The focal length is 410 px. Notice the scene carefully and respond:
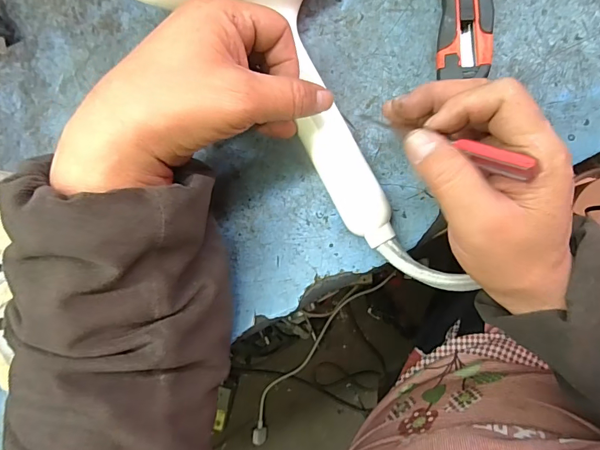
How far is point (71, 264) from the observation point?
221 mm

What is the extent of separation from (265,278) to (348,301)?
0.81 metres

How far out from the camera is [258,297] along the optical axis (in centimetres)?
31.7

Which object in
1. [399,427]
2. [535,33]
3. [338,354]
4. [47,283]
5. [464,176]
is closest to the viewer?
[464,176]

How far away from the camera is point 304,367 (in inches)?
43.35

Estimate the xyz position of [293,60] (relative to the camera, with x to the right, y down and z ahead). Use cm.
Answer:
(-0.3, -10.4, 24.9)

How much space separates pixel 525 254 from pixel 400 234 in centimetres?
10.2

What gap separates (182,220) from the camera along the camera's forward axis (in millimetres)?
232

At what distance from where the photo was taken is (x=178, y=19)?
0.22 metres

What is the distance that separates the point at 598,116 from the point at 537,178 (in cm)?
12.7

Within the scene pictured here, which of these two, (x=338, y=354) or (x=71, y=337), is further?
(x=338, y=354)

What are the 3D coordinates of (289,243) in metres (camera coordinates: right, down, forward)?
(-0.006, 0.012, 0.312)

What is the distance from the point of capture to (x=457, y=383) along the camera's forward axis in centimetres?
35.9

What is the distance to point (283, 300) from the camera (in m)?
0.31

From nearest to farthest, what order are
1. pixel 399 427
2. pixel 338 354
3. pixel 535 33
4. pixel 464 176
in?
pixel 464 176 < pixel 535 33 < pixel 399 427 < pixel 338 354

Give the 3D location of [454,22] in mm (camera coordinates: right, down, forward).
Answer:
(111, -146, 268)

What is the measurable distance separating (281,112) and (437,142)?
0.09 m

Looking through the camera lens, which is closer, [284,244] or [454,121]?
[454,121]

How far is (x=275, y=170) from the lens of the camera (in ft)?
1.04

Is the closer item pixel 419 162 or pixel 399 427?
pixel 419 162

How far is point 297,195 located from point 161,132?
0.12 m

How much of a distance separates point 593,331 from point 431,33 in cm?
22.5

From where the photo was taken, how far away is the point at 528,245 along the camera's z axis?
0.20m
